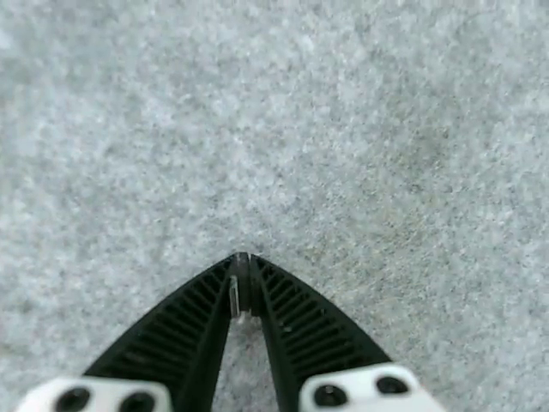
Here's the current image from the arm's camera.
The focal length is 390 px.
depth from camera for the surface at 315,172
about 12.6 centimetres
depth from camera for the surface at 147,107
about 11.0 centimetres
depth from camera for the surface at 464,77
about 13.3 centimetres
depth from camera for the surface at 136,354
about 8.6 centimetres
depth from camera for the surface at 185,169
about 11.6 centimetres
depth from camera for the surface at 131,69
about 10.8 centimetres
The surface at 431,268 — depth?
about 14.3 centimetres
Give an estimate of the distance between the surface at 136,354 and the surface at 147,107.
about 6.5 centimetres
